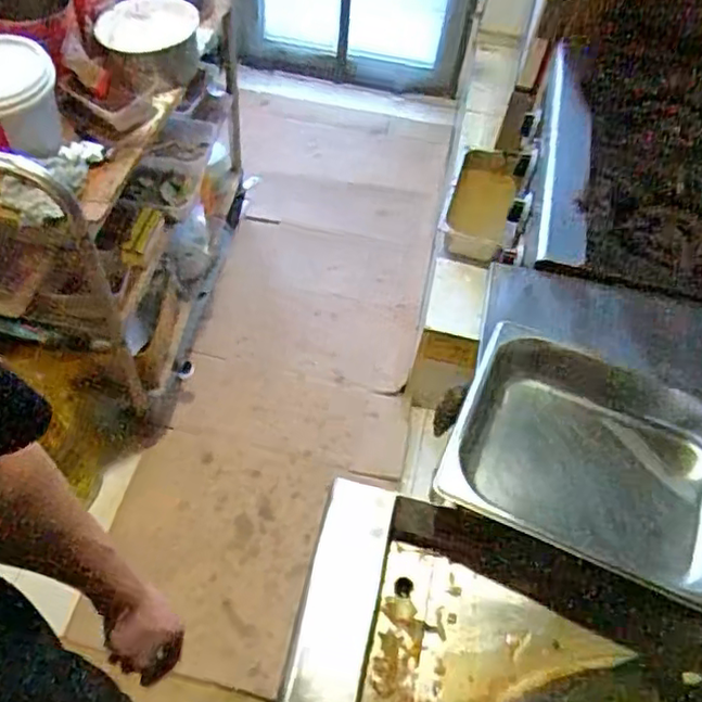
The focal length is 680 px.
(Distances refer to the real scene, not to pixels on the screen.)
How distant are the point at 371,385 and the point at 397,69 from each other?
2.749 ft

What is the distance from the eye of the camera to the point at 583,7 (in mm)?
1185

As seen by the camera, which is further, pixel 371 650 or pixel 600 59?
pixel 600 59

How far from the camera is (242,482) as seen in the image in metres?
1.573

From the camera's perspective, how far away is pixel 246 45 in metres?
1.741

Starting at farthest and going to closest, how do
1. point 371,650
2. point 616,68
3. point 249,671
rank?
point 249,671, point 616,68, point 371,650

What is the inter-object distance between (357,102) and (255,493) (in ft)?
3.537

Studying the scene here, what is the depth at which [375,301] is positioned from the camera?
72.37 inches

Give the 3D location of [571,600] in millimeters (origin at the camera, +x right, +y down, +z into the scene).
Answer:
(242, 276, 792)

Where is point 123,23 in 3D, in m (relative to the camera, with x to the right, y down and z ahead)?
(-0.387, -0.557, 1.105)

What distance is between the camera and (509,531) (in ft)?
2.584

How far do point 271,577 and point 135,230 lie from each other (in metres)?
0.778

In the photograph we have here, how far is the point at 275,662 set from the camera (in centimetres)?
138.8

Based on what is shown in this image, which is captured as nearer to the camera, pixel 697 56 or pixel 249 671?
pixel 697 56

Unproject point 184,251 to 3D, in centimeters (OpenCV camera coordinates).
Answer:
(-39.2, -23.5, 156.6)

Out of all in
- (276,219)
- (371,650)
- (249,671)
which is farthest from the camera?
(276,219)

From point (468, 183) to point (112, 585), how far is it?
3.654ft

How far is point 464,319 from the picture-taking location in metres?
1.638

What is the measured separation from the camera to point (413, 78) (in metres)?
1.774

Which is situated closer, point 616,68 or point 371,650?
point 371,650

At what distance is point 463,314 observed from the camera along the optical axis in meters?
1.640

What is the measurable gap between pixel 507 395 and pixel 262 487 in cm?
81.8

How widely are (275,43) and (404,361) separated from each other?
976mm
